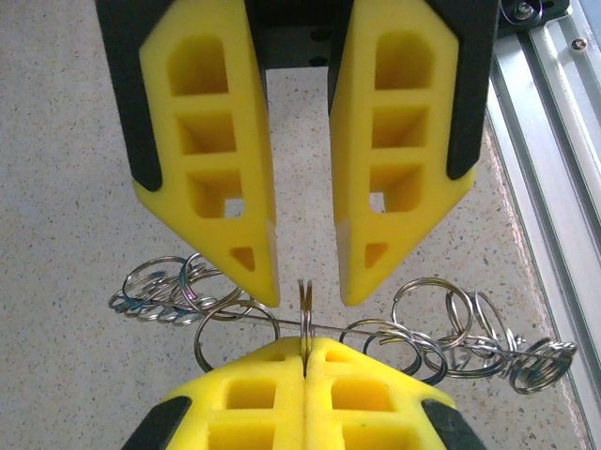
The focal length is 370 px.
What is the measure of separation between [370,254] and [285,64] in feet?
0.255

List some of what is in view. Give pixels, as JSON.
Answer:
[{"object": "keyring", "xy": [441, 342]}, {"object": "rings", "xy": [545, 361]}]

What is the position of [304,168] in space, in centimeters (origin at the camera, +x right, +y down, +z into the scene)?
(0.4, -5.1, 33.4)

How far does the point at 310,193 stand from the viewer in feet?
1.073

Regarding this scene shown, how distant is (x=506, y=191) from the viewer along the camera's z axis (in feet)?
0.924

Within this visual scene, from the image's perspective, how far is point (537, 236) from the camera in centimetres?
26.9

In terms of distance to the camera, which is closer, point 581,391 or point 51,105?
point 581,391

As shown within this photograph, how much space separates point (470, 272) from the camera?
0.908 feet

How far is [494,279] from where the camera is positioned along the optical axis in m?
0.271

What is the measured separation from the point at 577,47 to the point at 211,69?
334 mm

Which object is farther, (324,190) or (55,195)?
(55,195)

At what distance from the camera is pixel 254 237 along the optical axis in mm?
74

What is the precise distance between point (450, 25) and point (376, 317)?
0.253 meters

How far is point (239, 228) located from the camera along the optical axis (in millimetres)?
74

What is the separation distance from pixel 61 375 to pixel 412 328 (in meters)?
0.340

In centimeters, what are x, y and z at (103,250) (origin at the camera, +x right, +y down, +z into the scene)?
(-20.4, 2.7, 37.7)

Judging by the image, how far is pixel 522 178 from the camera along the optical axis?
0.280m

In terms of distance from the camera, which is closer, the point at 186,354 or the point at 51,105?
the point at 186,354
